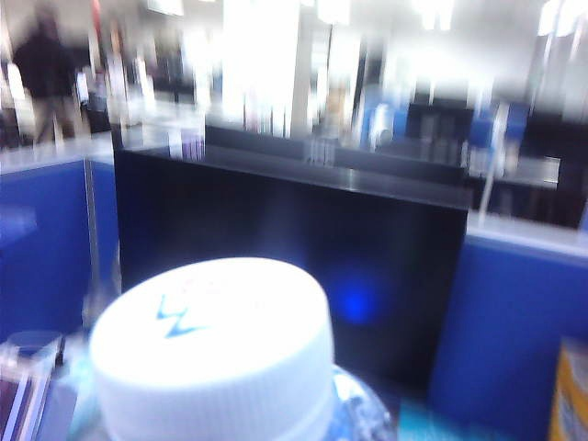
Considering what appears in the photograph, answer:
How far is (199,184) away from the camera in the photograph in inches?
29.54

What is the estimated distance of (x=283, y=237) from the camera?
720 millimetres

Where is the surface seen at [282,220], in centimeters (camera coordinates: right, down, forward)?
(-2.9, 0.1, 71.1)

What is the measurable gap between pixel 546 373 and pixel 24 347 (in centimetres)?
104.8

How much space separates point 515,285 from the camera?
740 millimetres

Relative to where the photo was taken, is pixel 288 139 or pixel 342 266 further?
pixel 288 139

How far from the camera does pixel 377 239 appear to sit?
66.3 cm

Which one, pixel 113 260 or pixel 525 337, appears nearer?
pixel 525 337

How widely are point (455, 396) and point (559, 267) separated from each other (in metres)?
0.33

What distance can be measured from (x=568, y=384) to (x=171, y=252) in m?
0.74

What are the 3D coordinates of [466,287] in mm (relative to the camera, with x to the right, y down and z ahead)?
(307, 125, 771)

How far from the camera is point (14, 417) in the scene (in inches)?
21.82

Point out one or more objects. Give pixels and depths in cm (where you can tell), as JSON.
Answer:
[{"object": "mineral water bottle", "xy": [216, 353]}, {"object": "dark monitor", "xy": [294, 248], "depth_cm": 71.8}]

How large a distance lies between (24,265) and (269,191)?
563 millimetres

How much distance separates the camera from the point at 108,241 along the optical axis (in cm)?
107.6

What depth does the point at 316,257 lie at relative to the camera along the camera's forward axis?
70.8cm

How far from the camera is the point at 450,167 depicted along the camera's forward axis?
87.7 centimetres

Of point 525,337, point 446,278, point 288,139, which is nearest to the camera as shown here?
point 446,278
